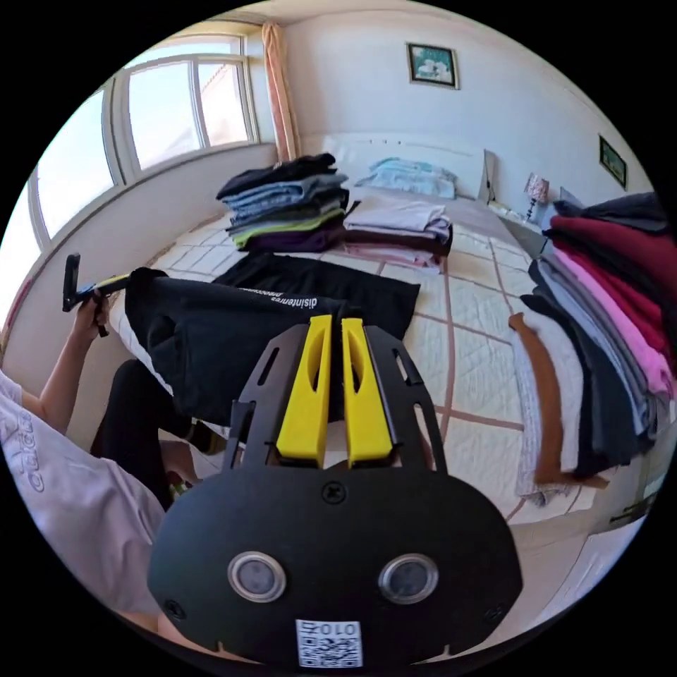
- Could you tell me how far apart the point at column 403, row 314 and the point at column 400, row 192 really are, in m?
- Straight line: 1.368 m.
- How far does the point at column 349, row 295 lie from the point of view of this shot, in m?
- That's 0.397 m.
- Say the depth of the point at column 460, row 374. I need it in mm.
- About 290 mm from the camera.
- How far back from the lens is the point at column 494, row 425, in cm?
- The point at column 494, row 425 sits about 23.1 cm away.
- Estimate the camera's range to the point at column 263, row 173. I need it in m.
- Approximately 0.394 m.
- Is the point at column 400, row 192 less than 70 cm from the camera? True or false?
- false
